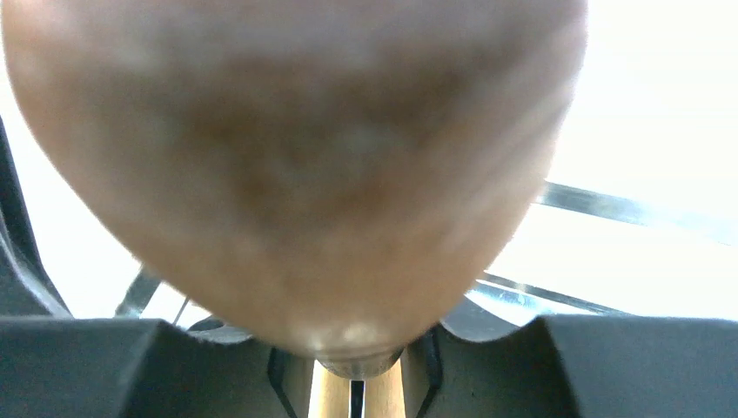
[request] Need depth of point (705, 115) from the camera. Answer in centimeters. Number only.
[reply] 20.4
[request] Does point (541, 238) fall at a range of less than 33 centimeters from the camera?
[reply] yes
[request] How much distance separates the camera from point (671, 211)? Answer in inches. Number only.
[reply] 7.3
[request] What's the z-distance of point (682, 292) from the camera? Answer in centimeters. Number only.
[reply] 17.0
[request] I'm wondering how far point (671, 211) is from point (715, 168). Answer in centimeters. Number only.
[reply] 3.5
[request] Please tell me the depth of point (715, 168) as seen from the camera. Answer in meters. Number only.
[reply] 0.191
